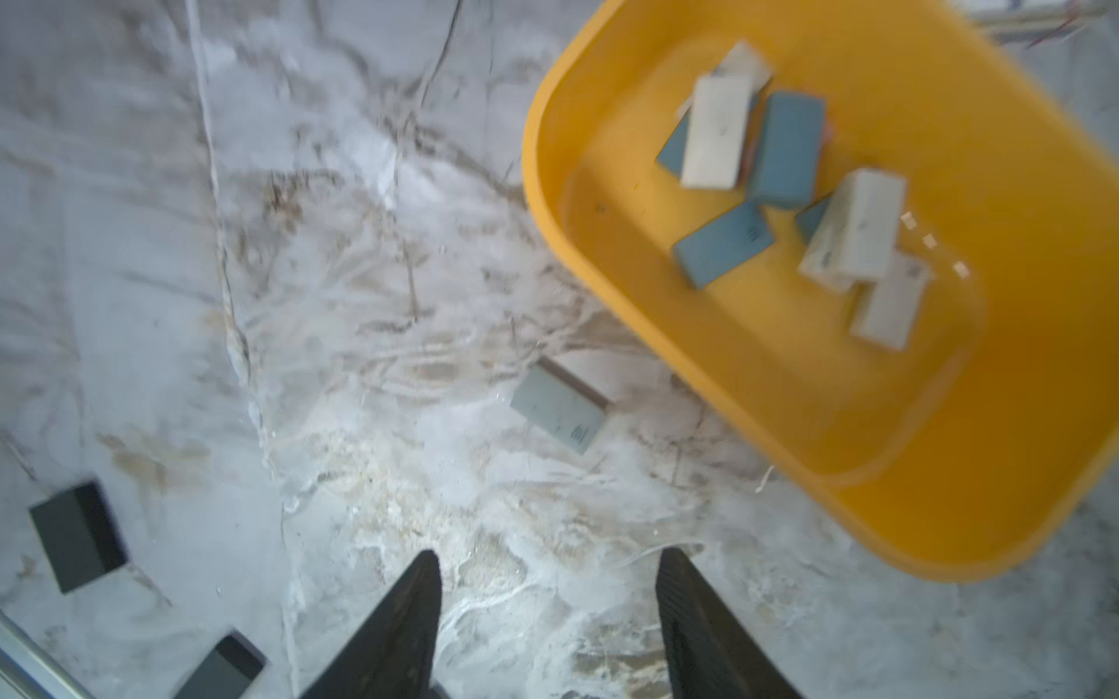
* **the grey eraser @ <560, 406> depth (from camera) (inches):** 7.7
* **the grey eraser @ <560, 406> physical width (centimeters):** 4.4
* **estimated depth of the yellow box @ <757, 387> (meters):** 0.204
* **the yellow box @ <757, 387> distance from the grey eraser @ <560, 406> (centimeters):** 10.3
